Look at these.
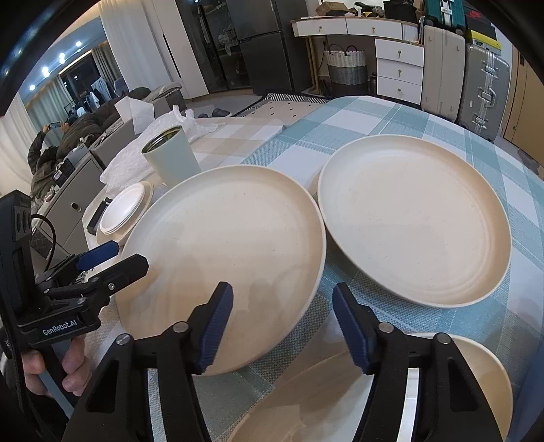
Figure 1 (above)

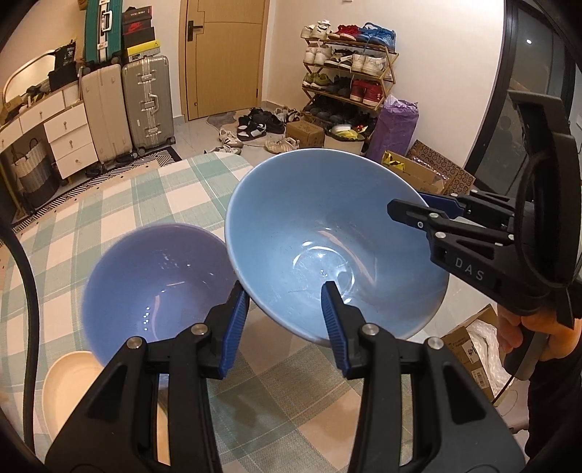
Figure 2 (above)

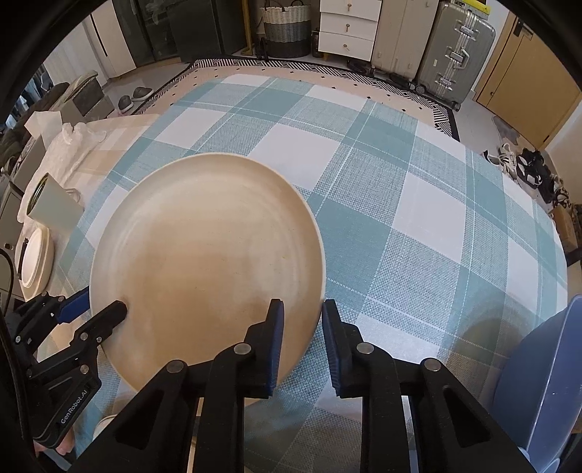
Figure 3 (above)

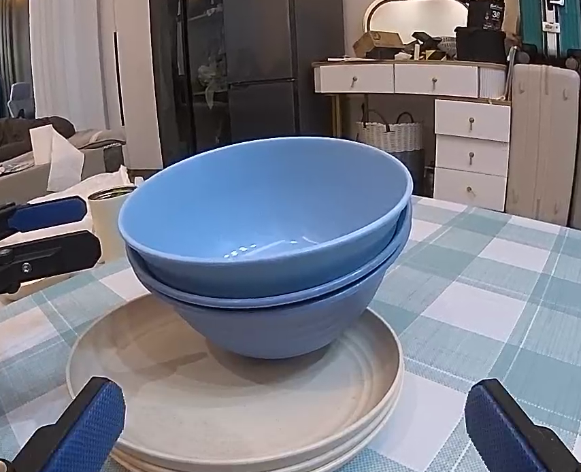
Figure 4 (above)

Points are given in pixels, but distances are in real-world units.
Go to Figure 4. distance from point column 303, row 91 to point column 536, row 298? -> around 219.3 cm
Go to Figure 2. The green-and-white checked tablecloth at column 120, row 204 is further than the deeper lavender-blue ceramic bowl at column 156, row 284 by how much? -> around 16.3 cm
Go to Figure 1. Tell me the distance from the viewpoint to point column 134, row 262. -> around 12.5 cm
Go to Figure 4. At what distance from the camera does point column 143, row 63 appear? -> around 316.8 cm
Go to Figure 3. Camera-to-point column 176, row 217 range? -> around 15.2 cm
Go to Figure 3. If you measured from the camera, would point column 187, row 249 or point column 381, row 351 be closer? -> point column 381, row 351
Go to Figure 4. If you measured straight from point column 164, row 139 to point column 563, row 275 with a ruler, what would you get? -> around 348.8 cm
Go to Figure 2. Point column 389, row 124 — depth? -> around 123.8 cm
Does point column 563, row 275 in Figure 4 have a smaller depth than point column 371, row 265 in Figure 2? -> no
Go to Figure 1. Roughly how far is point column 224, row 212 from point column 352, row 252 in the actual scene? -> around 11.5 cm
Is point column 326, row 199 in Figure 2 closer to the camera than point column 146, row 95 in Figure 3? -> yes
